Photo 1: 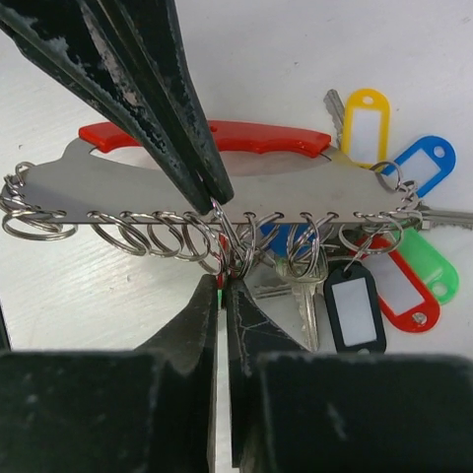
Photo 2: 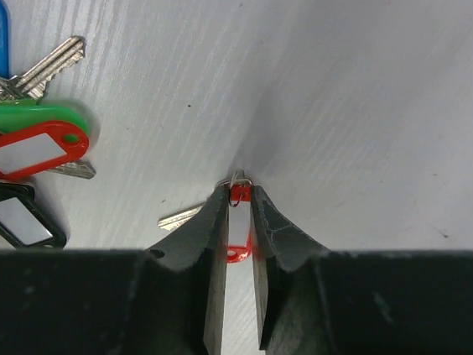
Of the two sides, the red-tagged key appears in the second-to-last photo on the right.
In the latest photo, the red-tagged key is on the left.
